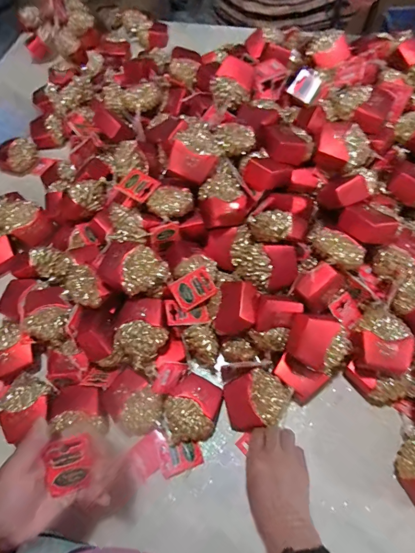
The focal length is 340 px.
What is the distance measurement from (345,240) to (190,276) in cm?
23.8

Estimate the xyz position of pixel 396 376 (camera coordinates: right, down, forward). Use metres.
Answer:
(0.264, 0.139, 0.473)

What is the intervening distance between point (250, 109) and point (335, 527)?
2.231 feet

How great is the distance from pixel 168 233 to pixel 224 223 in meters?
0.091

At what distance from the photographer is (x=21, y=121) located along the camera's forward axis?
3.105ft

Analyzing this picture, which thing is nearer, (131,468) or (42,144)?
(131,468)

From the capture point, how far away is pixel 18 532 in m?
0.315

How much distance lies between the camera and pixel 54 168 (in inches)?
27.43

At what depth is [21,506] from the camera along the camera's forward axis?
31.4 cm

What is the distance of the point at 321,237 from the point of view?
513 millimetres

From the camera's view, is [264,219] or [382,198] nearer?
[264,219]

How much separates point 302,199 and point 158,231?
237mm

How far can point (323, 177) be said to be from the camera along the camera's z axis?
1.900ft

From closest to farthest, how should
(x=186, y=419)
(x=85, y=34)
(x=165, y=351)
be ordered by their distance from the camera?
(x=186, y=419), (x=165, y=351), (x=85, y=34)

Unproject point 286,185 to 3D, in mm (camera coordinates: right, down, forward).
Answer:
(134, -154, 575)

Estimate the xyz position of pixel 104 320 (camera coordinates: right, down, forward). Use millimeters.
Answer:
(-155, 66, 511)

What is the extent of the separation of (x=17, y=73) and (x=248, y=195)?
0.755 meters

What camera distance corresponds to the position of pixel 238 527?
0.453 meters

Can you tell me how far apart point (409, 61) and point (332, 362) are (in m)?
0.573

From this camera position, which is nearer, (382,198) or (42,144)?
(382,198)

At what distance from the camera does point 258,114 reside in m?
0.604

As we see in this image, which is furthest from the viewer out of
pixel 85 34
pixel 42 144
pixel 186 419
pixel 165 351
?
pixel 85 34

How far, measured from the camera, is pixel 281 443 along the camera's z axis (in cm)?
43.6
